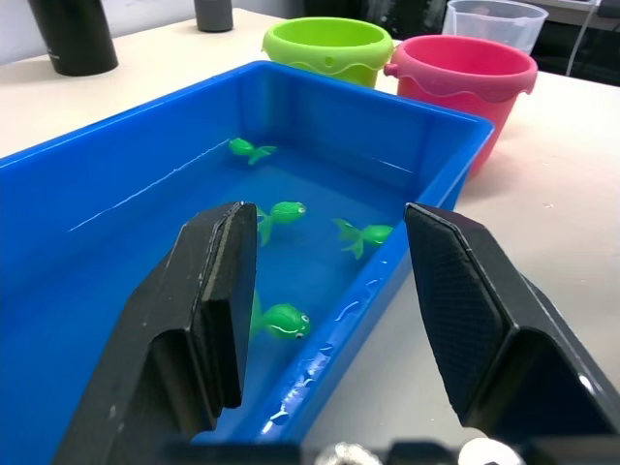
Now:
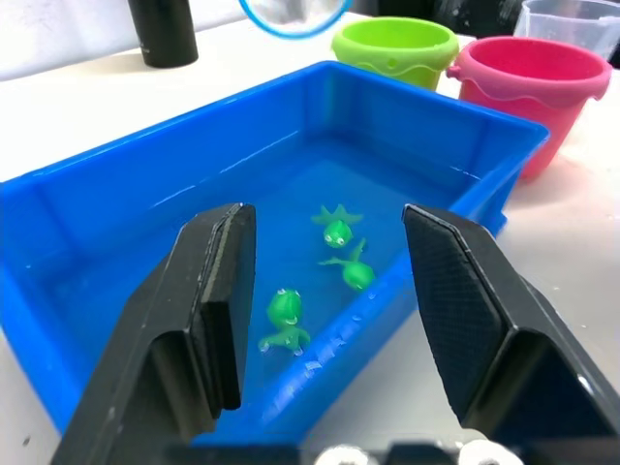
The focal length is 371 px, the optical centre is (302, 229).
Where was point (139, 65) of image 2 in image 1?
[49, 73]
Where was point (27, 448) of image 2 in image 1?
out of view
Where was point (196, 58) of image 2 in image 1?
[115, 65]
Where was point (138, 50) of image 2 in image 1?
[45, 57]
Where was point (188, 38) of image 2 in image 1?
[104, 43]
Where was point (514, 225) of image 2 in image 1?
hidden
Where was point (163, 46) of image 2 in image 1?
[75, 53]
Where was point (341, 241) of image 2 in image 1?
moved
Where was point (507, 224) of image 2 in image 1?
hidden
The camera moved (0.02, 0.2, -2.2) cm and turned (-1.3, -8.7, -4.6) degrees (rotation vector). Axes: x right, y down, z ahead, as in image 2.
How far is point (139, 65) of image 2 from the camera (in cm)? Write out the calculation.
Match in image 1: (49, 73)
Lens distortion: small
With the camera's turn undone = (49, 73) rotated by (1.3, 8.7, 4.6) degrees = (134, 60)
Parallax in x = 134 - 139 = -5 px, too small to triangulate
Depth ≈ 58.1 cm
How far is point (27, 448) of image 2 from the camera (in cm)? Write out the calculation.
Match in image 1: out of view, so can't triangulate
Depth ≈ 17.1 cm
